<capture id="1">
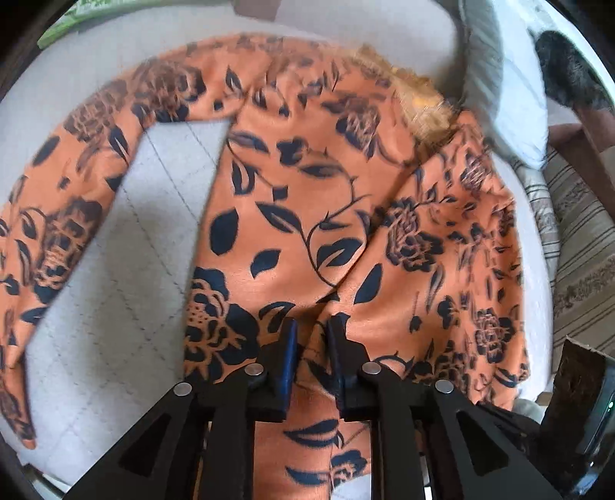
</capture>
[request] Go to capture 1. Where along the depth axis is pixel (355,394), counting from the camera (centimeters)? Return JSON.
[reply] {"result_cm": 6.3}
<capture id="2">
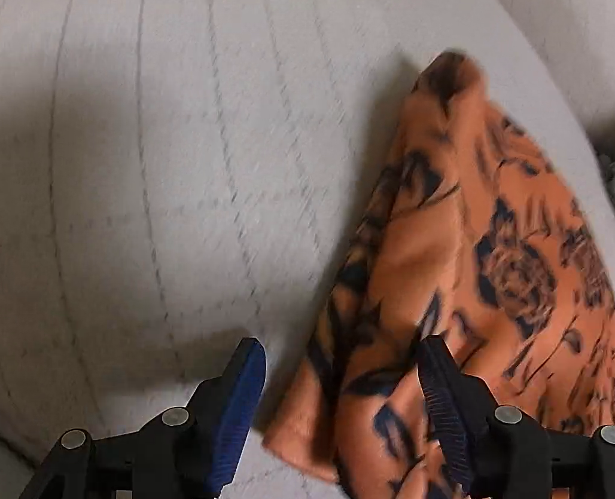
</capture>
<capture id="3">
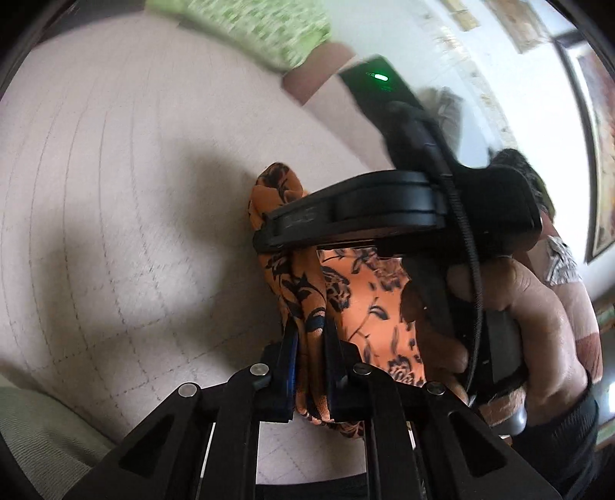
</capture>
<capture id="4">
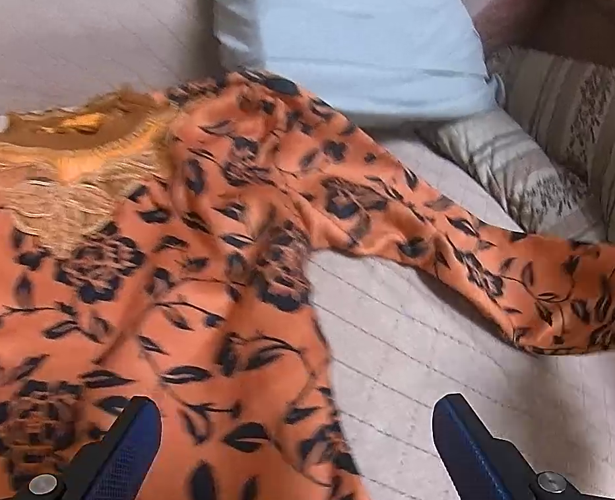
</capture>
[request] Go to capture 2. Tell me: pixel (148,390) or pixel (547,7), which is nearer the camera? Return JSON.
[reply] {"result": "pixel (148,390)"}
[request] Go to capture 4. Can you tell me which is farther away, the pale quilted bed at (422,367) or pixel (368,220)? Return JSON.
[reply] {"result": "pixel (368,220)"}
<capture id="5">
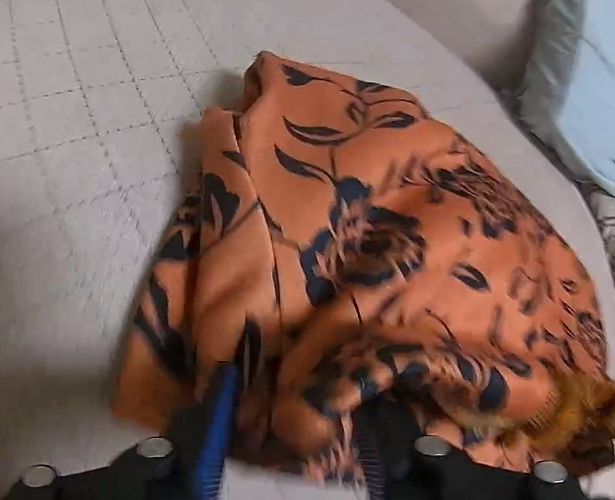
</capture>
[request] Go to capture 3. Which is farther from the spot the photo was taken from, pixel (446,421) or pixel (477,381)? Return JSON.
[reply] {"result": "pixel (477,381)"}
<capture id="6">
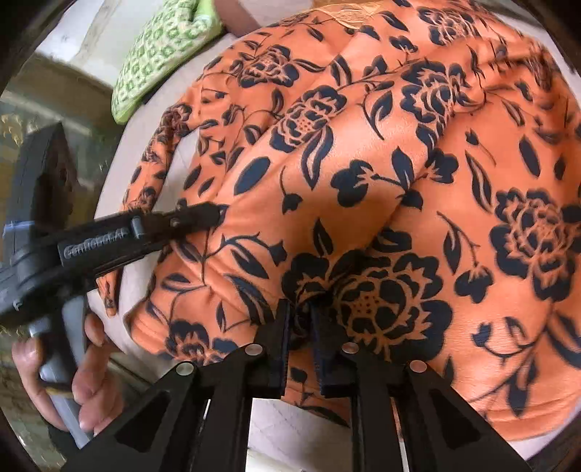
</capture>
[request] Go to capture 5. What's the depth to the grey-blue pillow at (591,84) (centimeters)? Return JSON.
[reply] {"result_cm": 50.6}
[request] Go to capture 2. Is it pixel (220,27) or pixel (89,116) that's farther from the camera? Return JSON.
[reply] {"result": "pixel (220,27)"}
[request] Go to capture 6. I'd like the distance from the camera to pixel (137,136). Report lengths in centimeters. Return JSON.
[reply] {"result_cm": 42.6}
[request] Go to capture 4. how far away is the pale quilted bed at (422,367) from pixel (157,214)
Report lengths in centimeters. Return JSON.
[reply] {"result_cm": 25.5}
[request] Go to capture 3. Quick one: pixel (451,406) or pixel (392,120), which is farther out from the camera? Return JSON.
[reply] {"result": "pixel (392,120)"}
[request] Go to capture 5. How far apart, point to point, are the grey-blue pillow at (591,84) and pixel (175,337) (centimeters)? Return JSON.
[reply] {"result_cm": 71.0}
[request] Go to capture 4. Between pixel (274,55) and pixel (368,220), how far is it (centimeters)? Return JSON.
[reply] {"result_cm": 22.1}
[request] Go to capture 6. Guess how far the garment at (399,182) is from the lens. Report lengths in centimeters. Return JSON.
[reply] {"result_cm": 9.9}
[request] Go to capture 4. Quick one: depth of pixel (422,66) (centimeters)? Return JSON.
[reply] {"result_cm": 49.4}
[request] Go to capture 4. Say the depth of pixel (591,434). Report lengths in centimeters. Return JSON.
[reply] {"result_cm": 27.3}
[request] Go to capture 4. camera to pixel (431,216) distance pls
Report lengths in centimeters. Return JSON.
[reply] {"result_cm": 38.7}
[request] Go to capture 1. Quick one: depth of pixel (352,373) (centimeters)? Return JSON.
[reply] {"result_cm": 7.0}
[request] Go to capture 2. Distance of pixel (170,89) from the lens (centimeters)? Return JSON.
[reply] {"result_cm": 13.9}
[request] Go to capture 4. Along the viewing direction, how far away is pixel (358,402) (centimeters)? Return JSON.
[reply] {"result_cm": 27.7}
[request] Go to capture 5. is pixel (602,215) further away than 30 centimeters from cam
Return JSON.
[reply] {"result": true}
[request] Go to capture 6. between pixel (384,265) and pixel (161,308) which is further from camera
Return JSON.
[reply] {"result": "pixel (161,308)"}
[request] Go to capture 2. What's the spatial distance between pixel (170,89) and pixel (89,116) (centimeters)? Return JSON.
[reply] {"result_cm": 3.7}
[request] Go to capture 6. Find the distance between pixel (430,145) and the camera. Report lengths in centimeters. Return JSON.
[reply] {"result_cm": 9.2}
